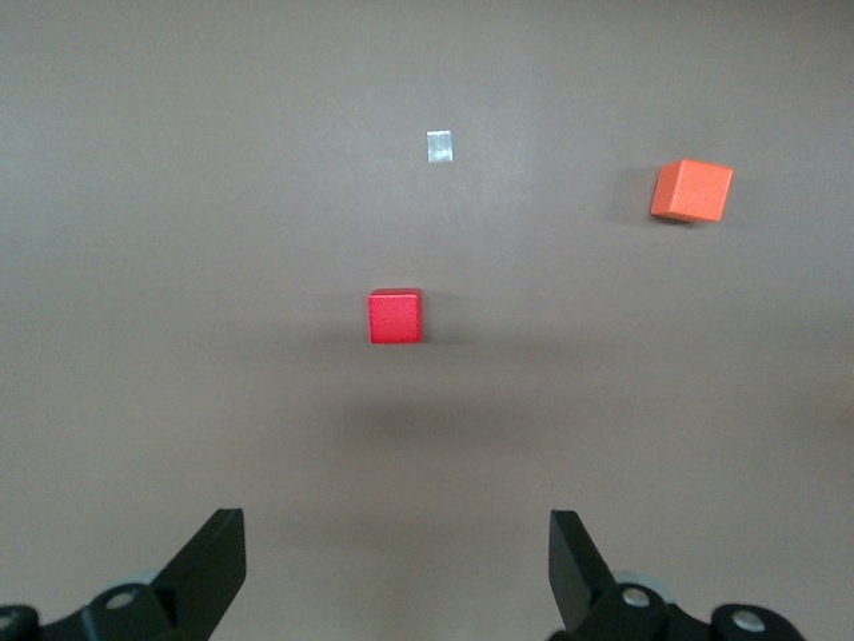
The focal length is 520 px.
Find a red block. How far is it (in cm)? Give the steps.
Pixel: (395, 317)
Endpoints: (367, 316), (422, 316)
Size in the image = 422 - 367 = 55 px
Physical size: about 5.3 cm
Depth = focal length * physical size / size in the image = 520 * 5.3 / 55 = 50.1 cm
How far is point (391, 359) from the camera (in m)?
0.56
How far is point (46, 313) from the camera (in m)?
0.56
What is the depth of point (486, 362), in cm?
55.8
